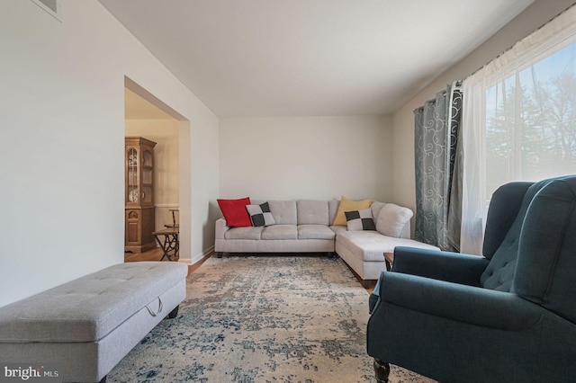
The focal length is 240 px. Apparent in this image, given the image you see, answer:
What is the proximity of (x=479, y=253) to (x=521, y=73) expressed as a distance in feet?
5.09

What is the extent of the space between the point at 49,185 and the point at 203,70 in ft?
6.52

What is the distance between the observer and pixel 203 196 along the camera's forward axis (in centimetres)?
395

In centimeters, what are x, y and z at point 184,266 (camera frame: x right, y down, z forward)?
(-88, 64, 201)

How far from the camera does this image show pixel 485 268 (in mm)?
1400

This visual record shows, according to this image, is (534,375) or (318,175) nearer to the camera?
(534,375)

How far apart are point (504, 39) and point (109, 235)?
12.1ft

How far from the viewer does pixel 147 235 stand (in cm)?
421

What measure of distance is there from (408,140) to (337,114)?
53.9 inches

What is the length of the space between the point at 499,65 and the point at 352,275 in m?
2.50

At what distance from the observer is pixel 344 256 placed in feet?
10.6

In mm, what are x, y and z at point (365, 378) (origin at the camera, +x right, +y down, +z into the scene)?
(430, 1032, 1307)

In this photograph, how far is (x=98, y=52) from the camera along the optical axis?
6.01 feet

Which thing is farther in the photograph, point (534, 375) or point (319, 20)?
point (319, 20)

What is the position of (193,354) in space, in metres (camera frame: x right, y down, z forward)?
(-0.60, 1.03, 1.50)

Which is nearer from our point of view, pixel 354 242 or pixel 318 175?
pixel 354 242

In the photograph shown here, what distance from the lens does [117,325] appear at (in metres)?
1.23

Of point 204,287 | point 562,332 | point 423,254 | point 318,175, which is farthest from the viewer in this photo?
point 318,175

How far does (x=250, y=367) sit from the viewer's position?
1.39 m

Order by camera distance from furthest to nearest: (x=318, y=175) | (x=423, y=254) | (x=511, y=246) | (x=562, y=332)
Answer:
(x=318, y=175)
(x=423, y=254)
(x=511, y=246)
(x=562, y=332)

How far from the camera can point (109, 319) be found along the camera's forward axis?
116 cm

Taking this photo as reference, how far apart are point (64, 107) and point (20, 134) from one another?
34cm

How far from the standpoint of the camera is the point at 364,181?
15.0 feet
